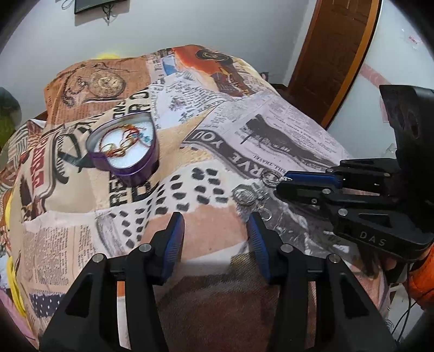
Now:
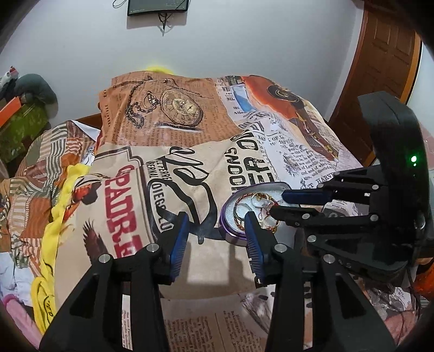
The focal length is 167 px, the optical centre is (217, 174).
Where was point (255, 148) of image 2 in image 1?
[146, 97]
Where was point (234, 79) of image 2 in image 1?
[166, 51]
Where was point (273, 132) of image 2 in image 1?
[174, 83]
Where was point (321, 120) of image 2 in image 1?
[253, 73]
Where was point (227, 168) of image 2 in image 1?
[111, 115]
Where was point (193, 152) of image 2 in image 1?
[103, 114]
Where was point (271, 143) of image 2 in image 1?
[167, 91]
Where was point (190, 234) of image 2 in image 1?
[72, 165]
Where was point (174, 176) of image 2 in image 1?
[76, 130]
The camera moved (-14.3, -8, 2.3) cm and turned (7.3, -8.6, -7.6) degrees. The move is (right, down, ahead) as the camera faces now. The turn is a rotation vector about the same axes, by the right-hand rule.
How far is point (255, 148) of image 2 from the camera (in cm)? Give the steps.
Match in image 1: (146, 97)
Lens distortion: too large to triangulate
Depth by eye ≈ 28.6 cm
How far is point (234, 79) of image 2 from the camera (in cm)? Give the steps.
Match in image 1: (166, 51)
Lens distortion: too large to triangulate
Depth by eye ≈ 63.9 cm
